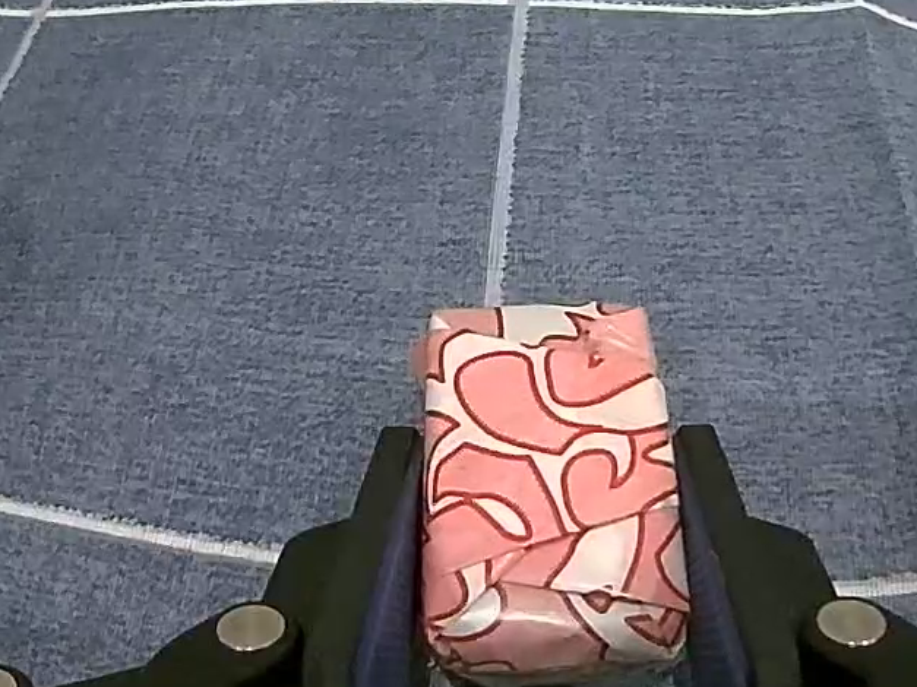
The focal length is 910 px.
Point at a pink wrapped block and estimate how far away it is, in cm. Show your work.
Pixel: (549, 493)
Edges: (424, 499), (679, 494)
Size in pixels = sqrt((679 - 424)^2 + (499 - 494)^2) = 255 px
Actual size: about 3.0 cm
Distance = focal length * actual size / size in pixels = 910 * 3.0 / 255 = 10.7 cm
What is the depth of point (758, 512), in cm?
12.3
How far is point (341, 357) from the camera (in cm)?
14.1
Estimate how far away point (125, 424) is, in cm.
13.3
